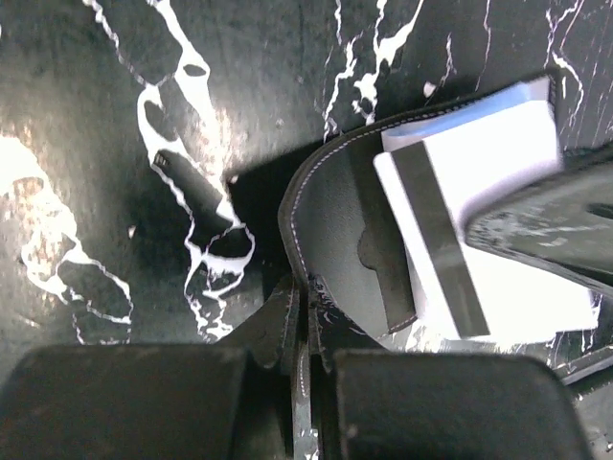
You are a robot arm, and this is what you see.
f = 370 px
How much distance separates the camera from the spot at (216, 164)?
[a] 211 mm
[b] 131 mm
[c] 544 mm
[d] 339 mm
[b] 131 mm
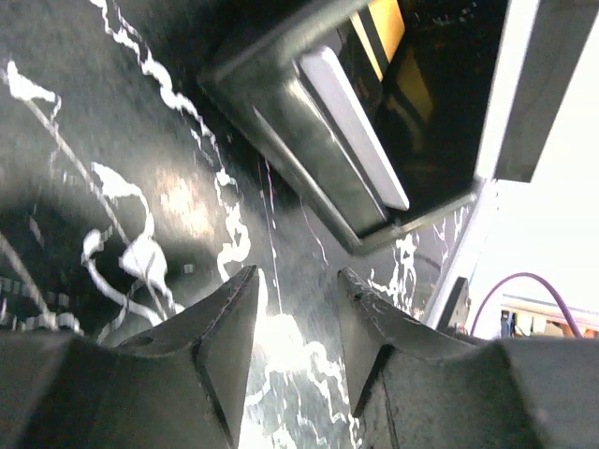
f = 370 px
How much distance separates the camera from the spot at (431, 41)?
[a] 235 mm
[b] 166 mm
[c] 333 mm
[a] 235 mm
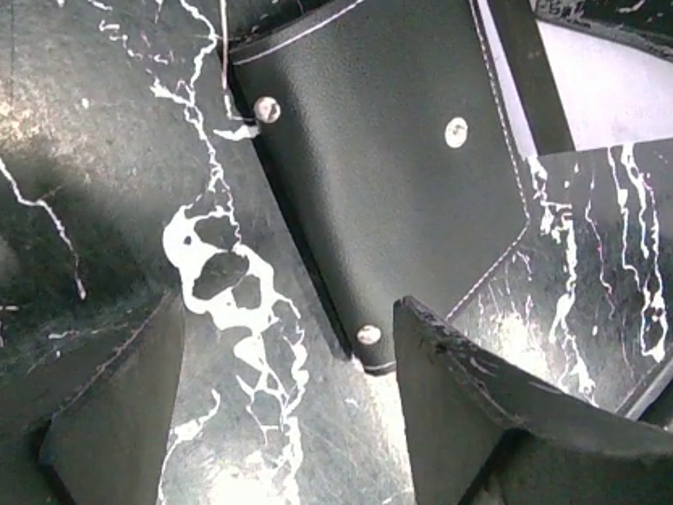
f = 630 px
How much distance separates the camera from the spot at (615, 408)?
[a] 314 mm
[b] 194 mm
[a] 314 mm
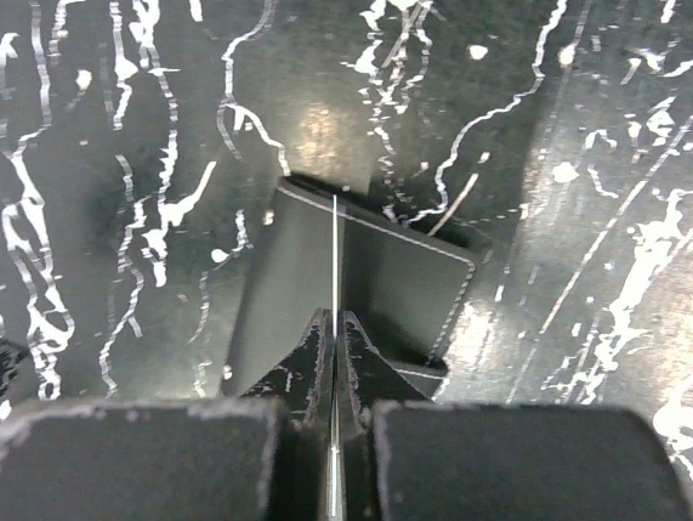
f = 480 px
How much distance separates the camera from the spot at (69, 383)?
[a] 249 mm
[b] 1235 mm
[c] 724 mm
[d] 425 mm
[a] 249 mm
